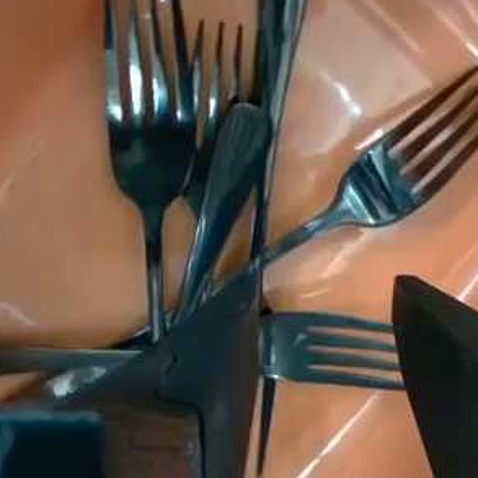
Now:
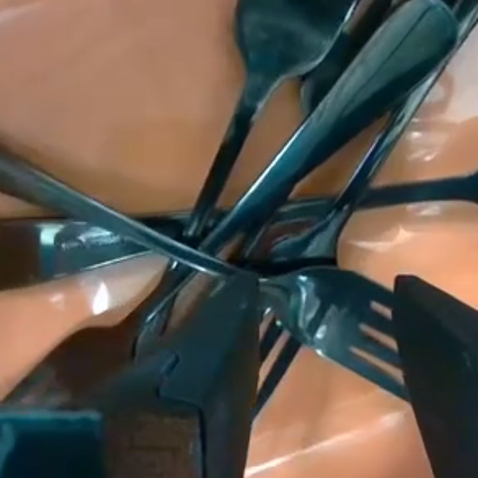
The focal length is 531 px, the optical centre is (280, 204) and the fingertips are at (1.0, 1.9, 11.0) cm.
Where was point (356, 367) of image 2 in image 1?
[322, 379]
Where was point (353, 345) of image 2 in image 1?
[311, 363]
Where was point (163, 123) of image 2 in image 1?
[100, 270]
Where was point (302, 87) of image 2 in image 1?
[186, 200]
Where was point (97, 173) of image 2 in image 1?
[75, 329]
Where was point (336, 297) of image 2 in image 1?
[279, 334]
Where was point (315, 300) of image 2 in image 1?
[266, 346]
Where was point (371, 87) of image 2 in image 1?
[230, 182]
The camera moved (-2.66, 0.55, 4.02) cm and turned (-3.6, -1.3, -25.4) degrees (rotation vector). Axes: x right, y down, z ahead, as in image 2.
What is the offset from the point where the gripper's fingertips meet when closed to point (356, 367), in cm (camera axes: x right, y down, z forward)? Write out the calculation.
Match in image 1: (322, 379)
Lens distortion: small
Without the rotation = (322, 379) rotated by (3.6, 1.3, 25.4) degrees = (262, 347)
Shift in x = 262 - 356 = -94 px
Pixels from centre = 262 - 280 = -18 px
Depth = (focal length · move right - pixels from centre · move ahead) / shift = (531 · (-2.66) - (-18) · 4.02) / (-94) = (-1412.46 - (-72.36)) / (-94) = -1340.1 / (-94) = 14.3 cm
Right of the camera = (x - centre x) · depth / focal length = (356 - 280) · 14.3 / 531 = 2.0 cm
Down from the camera = (y - centre y) · depth / focal length = (367 - 204) · 14.3 / 531 = 4.4 cm
From the fingertips = (right, down, depth) - fingertips = (2.0, 4.4, 14.3) - (1.0, 1.9, 11.0) = (1.0, 2.5, 3.3) cm
Between the fingers? no
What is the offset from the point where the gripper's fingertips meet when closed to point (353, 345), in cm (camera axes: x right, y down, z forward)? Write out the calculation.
Match in image 1: (311, 363)
Lens distortion: small
Without the rotation = (311, 363) rotated by (3.6, 1.3, 25.4) degrees = (259, 329)
Shift in x = 259 - 353 = -94 px
Pixels from centre = 259 - 280 = -21 px
Depth = (focal length · move right - pixels from centre · move ahead) / shift = (531 · (-2.66) - (-21) · 4.02) / (-94) = (-1412.46 - (-84.42)) / (-94) = -1328.04 / (-94) = 14.1 cm
Right of the camera = (x - centre x) · depth / focal length = (353 - 280) · 14.1 / 531 = 1.9 cm
Down from the camera = (y - centre y) · depth / focal length = (345 - 204) · 14.1 / 531 = 3.7 cm
From the fingertips = (right, down, depth) - fingertips = (1.9, 3.7, 14.1) - (1.0, 1.9, 11.0) = (0.9, 1.8, 3.1) cm
Between the fingers? no
